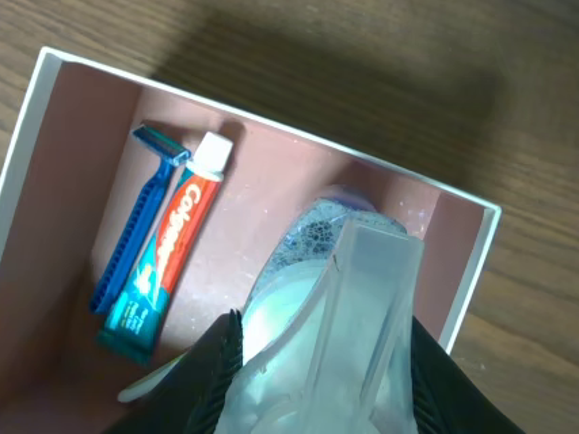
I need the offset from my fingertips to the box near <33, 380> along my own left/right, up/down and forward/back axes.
left: 15.8 centimetres, down: 12.6 centimetres, forward: 10.2 centimetres
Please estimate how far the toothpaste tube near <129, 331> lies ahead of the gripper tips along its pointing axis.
12.7 centimetres
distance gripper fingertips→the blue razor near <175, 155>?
16.9 centimetres
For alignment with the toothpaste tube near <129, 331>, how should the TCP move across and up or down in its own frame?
left: 11.1 centimetres, down: 11.3 centimetres
